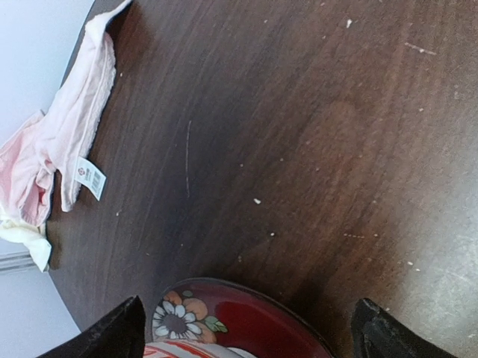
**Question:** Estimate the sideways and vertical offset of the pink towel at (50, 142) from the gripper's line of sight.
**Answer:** Go 272 mm to the left and 31 mm up.

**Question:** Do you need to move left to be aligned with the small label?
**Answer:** yes

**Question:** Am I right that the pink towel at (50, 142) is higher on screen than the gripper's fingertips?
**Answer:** Yes.

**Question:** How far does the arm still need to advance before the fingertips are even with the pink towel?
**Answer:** 207 mm.

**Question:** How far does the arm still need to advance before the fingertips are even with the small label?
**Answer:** 164 mm ahead.

